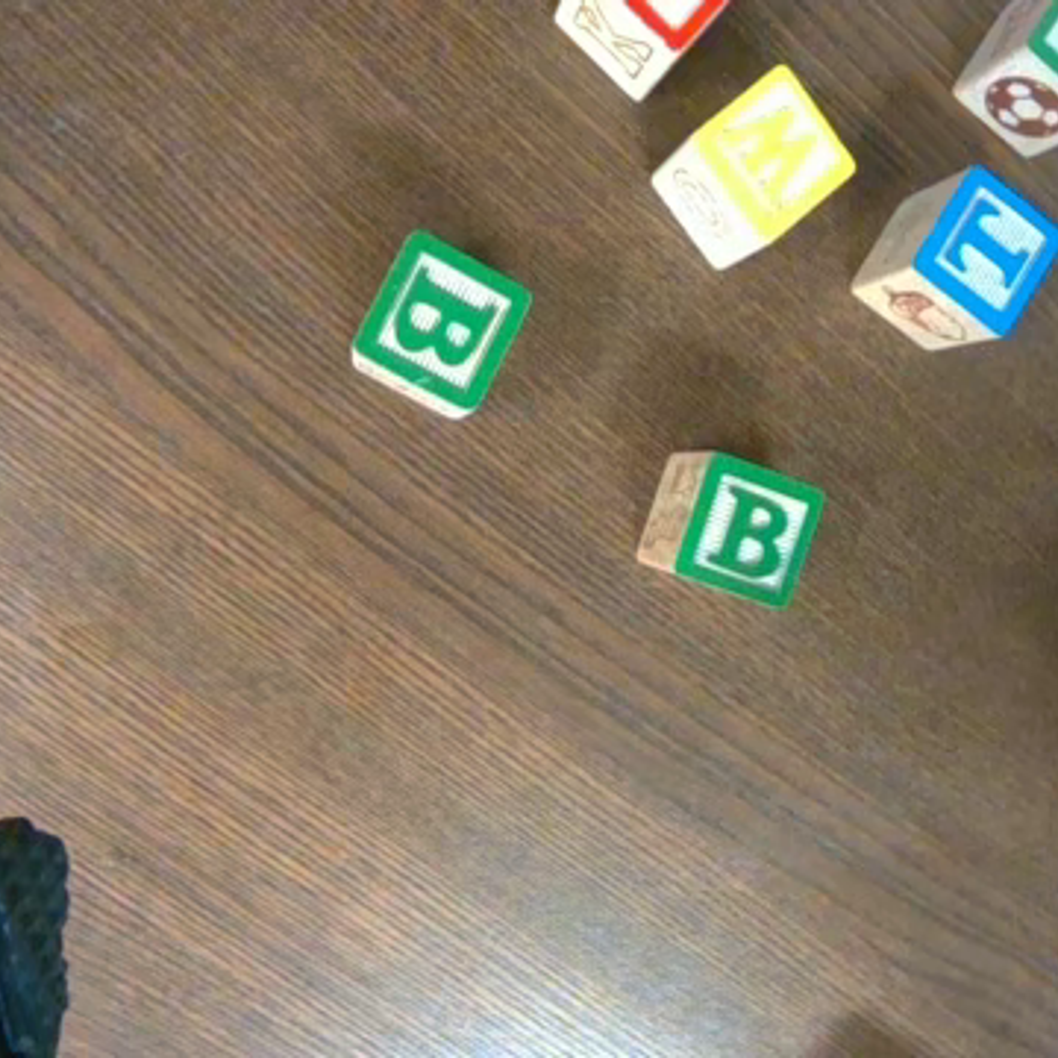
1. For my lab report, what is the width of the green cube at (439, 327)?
2.9 centimetres, roughly.
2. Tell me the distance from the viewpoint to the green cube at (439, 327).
Maybe 20.6 centimetres.
